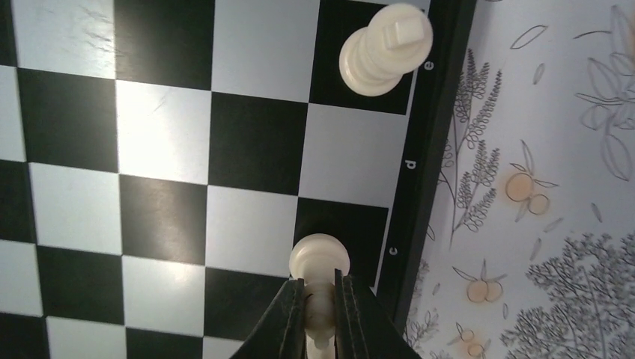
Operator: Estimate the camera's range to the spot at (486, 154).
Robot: Roughly 4.8 inches
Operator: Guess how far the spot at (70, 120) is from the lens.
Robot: Roughly 4.2 inches
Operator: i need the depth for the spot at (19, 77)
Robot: Roughly 4.1 inches
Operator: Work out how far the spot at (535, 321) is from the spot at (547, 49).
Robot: Roughly 4.4 inches
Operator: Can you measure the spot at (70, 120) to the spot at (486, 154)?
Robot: Roughly 5.9 inches
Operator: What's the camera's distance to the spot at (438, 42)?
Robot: Roughly 3.9 inches
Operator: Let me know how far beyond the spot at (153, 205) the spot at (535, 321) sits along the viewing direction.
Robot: Roughly 1.0 inches
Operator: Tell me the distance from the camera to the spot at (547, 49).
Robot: Roughly 4.5 inches
